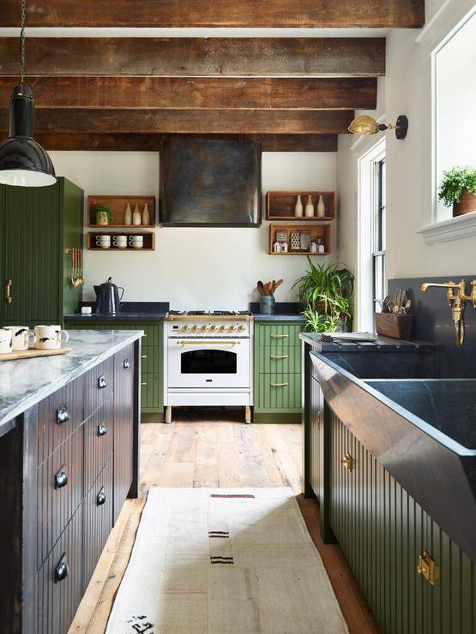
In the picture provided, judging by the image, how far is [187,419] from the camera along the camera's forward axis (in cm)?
468

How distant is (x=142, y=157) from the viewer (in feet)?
16.6

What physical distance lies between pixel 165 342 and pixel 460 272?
2.91 metres

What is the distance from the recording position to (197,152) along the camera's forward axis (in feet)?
15.2

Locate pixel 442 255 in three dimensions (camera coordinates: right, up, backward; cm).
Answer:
(98, 29, -235)

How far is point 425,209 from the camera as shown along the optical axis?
2482 mm

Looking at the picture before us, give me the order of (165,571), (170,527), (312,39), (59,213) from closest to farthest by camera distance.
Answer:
(165,571)
(170,527)
(312,39)
(59,213)

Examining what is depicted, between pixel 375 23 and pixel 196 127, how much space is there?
211cm

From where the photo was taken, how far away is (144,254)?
16.7ft

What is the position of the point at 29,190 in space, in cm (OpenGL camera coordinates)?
(-187, 113, -439)

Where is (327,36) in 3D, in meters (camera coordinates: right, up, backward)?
(0.58, 1.82, -3.17)

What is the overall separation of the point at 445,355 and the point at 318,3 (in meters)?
1.96

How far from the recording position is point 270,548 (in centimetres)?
223

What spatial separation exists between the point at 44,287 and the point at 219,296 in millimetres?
1709

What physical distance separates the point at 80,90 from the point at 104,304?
1.87 meters

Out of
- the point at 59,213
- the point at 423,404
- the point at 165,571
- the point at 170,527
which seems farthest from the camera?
the point at 59,213

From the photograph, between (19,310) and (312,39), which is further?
(19,310)

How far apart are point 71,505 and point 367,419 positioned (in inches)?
37.2

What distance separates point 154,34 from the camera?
312 centimetres

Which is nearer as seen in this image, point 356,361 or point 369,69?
point 356,361

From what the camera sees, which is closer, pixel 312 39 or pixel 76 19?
pixel 76 19

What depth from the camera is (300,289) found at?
506 cm

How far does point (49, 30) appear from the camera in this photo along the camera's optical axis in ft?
10.1
